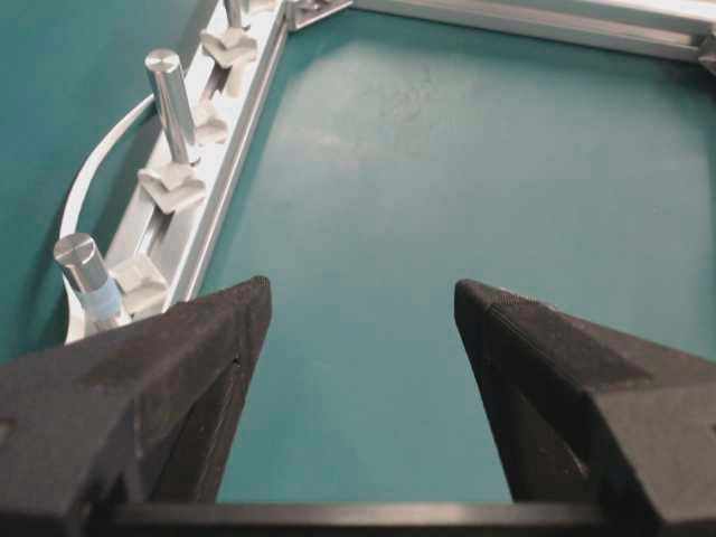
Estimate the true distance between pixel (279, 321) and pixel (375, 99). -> Somewhere around 12.9 cm.
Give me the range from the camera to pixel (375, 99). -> Close to 34.8 cm.
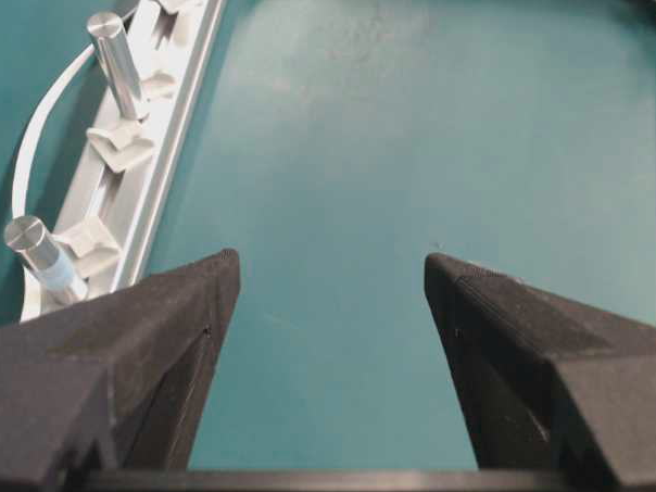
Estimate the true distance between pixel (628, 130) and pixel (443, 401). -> Somewhere around 15.9 cm.
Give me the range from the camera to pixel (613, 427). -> Close to 7.6 cm.
